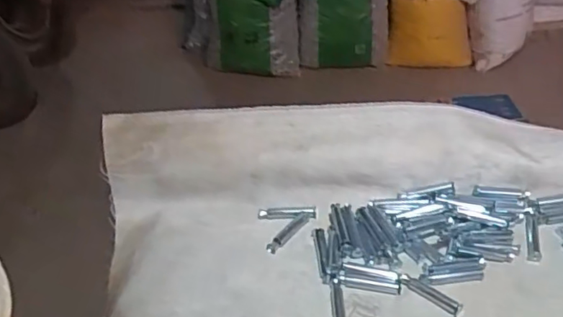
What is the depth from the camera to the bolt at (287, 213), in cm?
53.1
